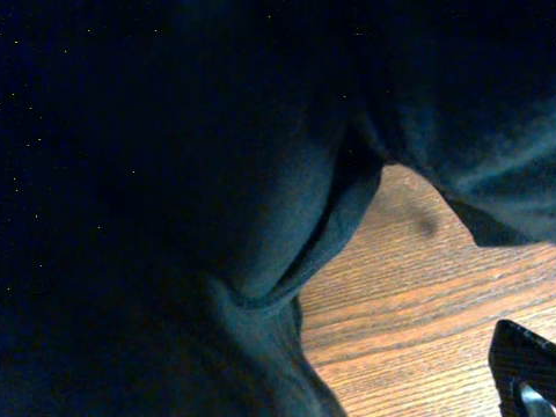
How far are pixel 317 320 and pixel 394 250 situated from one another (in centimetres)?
6.0

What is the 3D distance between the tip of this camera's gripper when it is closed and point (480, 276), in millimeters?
149

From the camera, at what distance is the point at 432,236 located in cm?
21.5

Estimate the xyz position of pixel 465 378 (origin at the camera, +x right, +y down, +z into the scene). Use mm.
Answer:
(95, 86, 182)

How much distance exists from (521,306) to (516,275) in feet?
0.056

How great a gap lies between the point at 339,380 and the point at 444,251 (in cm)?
9.3

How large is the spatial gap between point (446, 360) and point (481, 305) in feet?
0.117

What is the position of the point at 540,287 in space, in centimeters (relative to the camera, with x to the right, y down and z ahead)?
(14.2, 4.3, 19.0)

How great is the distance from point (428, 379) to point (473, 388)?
0.022m

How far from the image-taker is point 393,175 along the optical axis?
23.8cm

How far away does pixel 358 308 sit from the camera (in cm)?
20.9

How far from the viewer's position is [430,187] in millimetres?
228

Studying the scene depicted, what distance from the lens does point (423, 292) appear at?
204 mm

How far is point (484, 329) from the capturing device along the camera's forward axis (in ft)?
0.620

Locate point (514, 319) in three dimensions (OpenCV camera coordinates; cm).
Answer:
(12.5, 5.9, 18.7)

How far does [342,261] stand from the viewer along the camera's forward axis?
222mm

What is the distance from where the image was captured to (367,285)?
0.213 meters

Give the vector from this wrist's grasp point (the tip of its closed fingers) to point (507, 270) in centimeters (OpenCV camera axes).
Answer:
(12.0, 0.1, 10.3)

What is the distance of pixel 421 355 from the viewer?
19.2 centimetres
